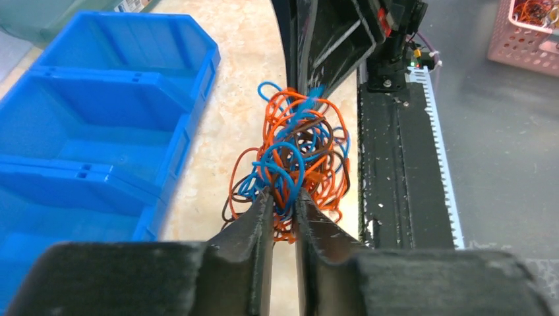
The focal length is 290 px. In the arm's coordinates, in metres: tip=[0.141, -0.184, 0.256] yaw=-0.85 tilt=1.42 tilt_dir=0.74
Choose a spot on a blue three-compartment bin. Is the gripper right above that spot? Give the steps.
Blue three-compartment bin: at (101, 108)
Where the gripper would land: (284, 195)
Gap right in the picture ≈ -0.313 m
Gap up in the picture ≈ 0.242 m
Picture right, in the arm's axes = (cos(yaw), sin(yaw)) = (cos(-0.85), sin(-0.85)) = (0.660, -0.751)
Picture up, in the arm's axes = (-sin(yaw), cos(yaw)) = (0.751, 0.660)
Move = gap right × picture right + gap up × picture up = -0.313 × (0.660, -0.751) + 0.242 × (0.751, 0.660) = (-0.025, 0.395) m
Goal = tip + move = (0.141, -0.184) + (-0.025, 0.395) = (0.116, 0.211) m
Length of the move = √((-0.025)² + 0.395²) = 0.396 m
Lined up (within 0.02 m)? 0.396 ≥ 0.02, so no
